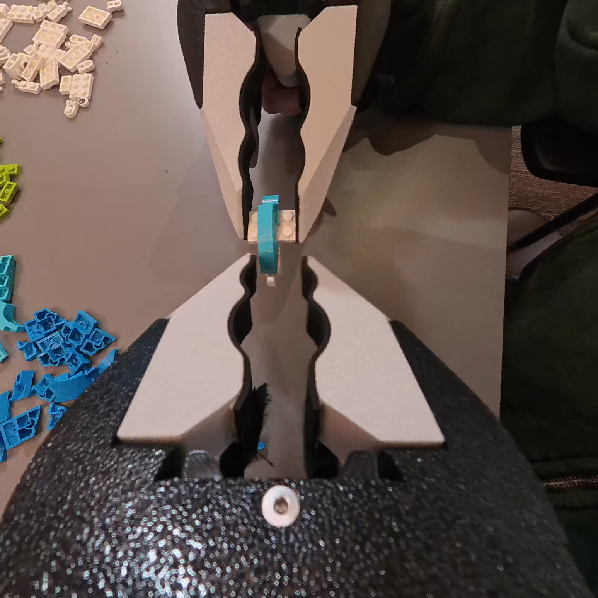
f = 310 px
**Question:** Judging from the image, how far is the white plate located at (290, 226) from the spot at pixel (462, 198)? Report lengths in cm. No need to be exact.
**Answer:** Looks like 15 centimetres.

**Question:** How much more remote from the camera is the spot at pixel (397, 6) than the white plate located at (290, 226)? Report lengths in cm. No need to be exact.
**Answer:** Around 3 centimetres deeper.

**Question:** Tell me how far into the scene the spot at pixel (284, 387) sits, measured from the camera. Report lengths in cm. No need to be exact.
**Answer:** About 19 centimetres.

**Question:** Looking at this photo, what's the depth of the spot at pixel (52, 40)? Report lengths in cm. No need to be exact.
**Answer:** The camera is 25 centimetres from the spot at pixel (52, 40).

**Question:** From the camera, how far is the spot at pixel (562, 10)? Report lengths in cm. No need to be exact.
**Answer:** Depth: 20 centimetres.

